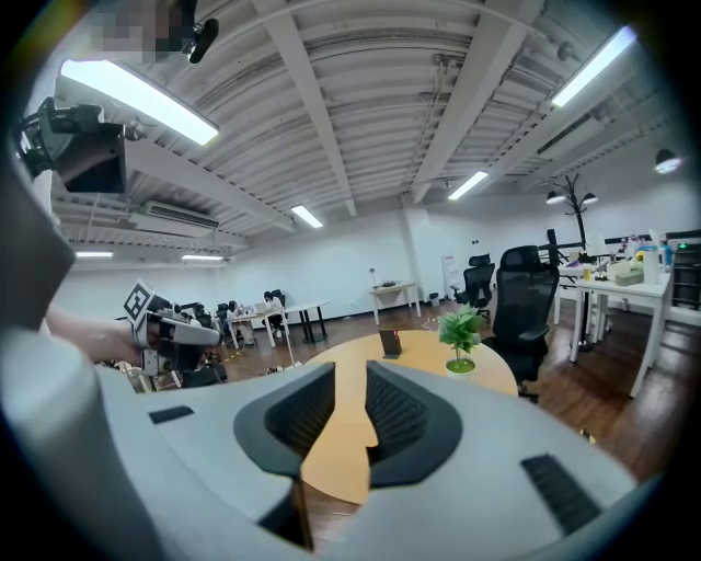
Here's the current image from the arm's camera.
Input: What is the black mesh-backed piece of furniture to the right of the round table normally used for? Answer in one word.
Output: Sitting
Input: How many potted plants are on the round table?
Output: There is one potted plant on the round table.
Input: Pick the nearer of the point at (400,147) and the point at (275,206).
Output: point at (400,147)
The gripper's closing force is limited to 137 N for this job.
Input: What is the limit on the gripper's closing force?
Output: 137 N
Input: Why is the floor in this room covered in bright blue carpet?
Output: It isn't; the floor is brown and wood-like.
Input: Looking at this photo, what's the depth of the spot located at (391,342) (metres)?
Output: 0.80
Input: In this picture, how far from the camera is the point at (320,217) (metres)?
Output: 4.36
